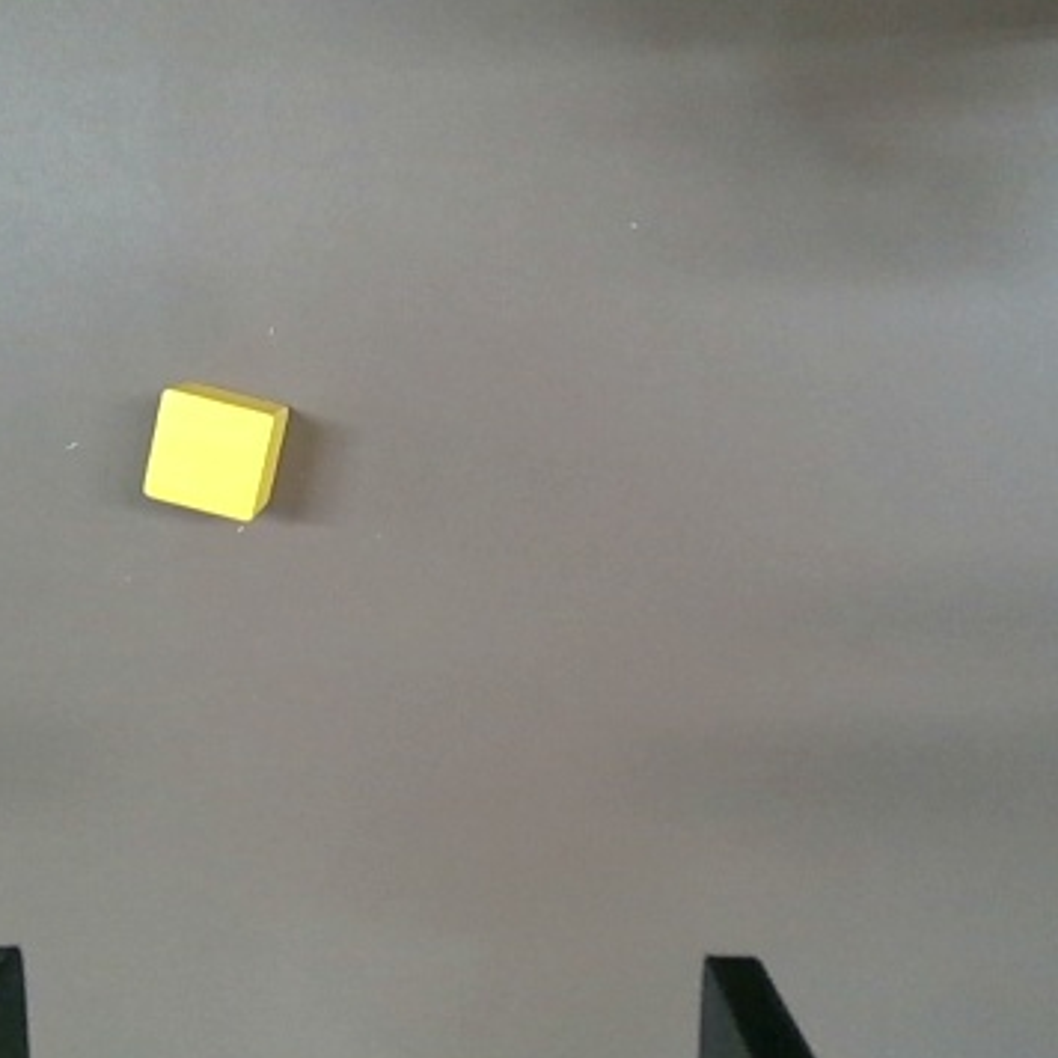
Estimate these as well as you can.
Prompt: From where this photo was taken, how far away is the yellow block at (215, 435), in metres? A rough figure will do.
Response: 0.50 metres

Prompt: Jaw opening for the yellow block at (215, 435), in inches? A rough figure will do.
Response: 2 inches

